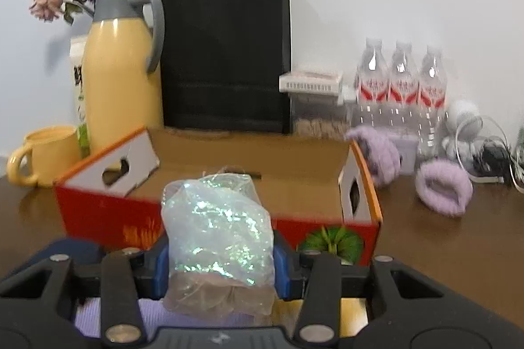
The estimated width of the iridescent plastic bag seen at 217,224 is 3.9 cm.
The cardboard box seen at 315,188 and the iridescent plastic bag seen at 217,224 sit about 36.5 cm from each other.
